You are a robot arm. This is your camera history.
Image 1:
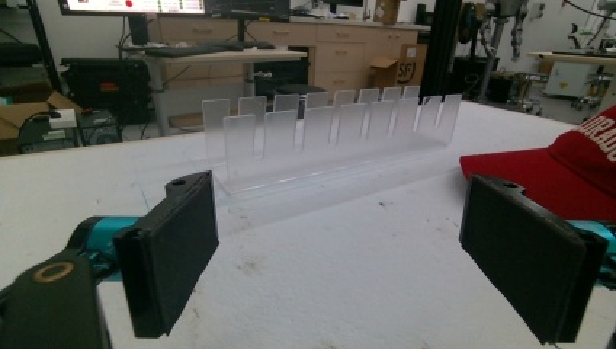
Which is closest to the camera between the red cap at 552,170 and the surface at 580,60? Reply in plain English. Pretty sure it's the red cap at 552,170.
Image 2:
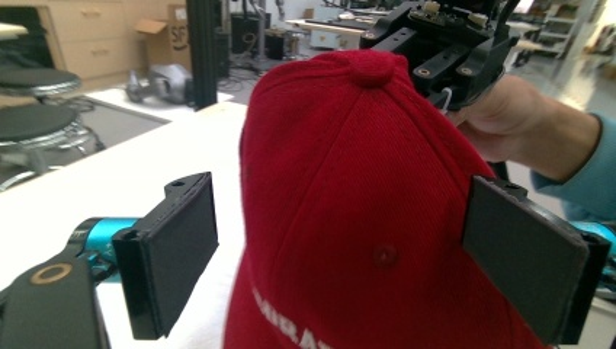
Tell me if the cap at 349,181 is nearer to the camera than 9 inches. yes
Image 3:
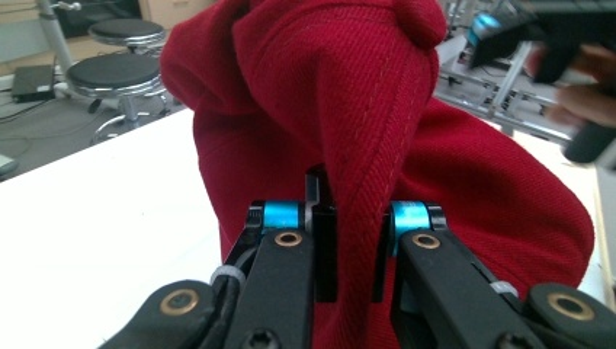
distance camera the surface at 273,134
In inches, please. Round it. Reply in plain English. Around 5 inches.
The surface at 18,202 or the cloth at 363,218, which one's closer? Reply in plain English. Should be the cloth at 363,218.
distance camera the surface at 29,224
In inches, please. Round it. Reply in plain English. Roughly 12 inches from the viewpoint.
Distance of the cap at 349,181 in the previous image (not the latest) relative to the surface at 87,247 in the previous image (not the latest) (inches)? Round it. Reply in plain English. It comes to 3 inches.
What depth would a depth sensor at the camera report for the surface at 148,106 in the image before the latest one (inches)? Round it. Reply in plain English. 93 inches, roughly.
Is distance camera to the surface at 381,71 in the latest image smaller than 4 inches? yes
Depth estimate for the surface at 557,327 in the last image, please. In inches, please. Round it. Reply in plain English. 2 inches, roughly.
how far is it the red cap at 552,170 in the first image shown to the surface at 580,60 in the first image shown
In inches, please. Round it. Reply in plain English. They're about 78 inches apart.
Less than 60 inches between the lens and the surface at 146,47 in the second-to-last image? no
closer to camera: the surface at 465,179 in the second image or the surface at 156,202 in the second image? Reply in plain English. The nearer one is the surface at 465,179 in the second image.
